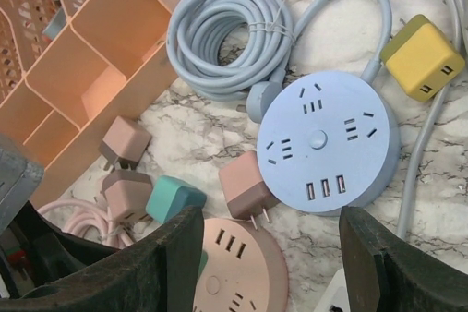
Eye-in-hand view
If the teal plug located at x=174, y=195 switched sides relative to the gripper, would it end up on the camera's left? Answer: no
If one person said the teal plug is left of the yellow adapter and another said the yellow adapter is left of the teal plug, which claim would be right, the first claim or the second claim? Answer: the first claim
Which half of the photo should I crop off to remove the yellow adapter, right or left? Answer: right
